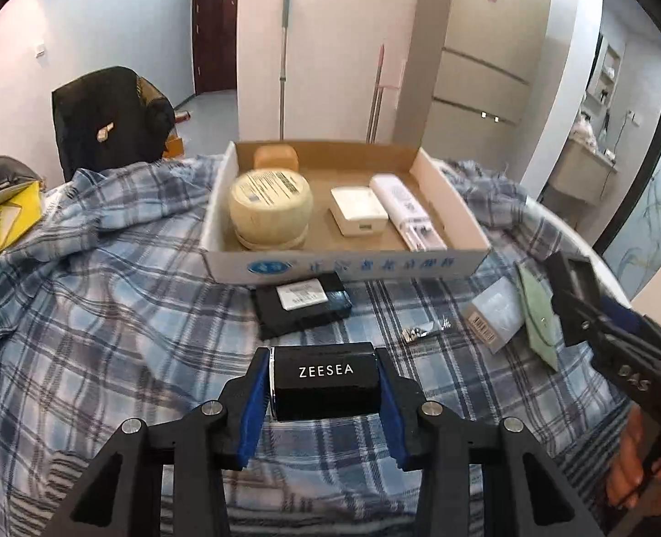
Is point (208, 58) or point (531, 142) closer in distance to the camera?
point (531, 142)

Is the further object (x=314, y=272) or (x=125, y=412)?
(x=314, y=272)

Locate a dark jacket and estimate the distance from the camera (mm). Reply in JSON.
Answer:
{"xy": [112, 120], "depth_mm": 861}

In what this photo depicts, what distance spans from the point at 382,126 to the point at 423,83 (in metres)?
0.483

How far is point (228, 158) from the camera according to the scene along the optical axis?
0.266m

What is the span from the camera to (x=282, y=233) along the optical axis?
22.3cm

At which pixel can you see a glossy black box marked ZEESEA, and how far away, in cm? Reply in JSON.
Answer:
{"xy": [327, 385], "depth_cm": 9.7}

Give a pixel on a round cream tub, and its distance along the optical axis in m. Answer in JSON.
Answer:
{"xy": [272, 207], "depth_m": 0.208}

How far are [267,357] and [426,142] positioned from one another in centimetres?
133.2

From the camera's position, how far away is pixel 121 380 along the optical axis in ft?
0.464

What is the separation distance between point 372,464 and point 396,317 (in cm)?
11.2

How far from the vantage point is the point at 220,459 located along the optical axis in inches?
2.29

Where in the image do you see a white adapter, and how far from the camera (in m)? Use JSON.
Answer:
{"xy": [359, 211], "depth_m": 0.258}

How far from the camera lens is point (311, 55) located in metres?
1.200

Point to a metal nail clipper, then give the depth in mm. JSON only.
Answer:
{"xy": [418, 332], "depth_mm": 200}

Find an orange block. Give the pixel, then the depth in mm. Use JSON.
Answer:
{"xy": [276, 156], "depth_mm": 247}

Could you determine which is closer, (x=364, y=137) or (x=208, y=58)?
(x=364, y=137)

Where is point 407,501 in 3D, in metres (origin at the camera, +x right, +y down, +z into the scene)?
(0.046, 0.131, 0.113)

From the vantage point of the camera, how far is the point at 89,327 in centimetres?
15.8

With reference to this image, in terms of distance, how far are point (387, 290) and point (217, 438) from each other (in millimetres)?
186

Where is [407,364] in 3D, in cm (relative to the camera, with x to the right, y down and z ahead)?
(5.5, 6.7, 18.5)

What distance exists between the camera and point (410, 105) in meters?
1.263

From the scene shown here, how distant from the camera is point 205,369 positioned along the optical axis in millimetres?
165
